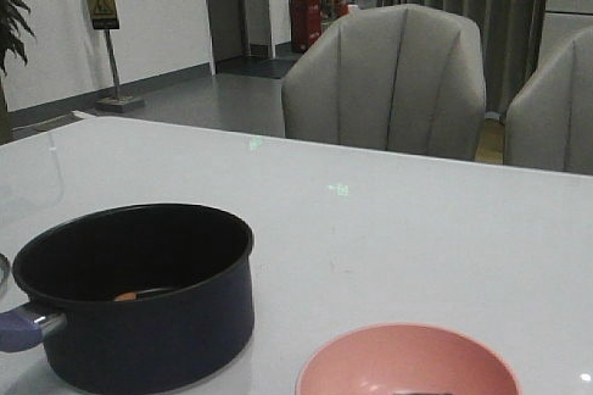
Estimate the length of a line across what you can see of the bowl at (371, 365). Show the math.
Real size ~ 13.2 cm
Edges: (301, 371), (520, 393)
Size in the image = sqrt((520 - 301)**2 + (393 - 371)**2) = 220 px
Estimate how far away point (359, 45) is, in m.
1.395
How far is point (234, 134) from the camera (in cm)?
104.4
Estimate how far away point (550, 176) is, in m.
0.871
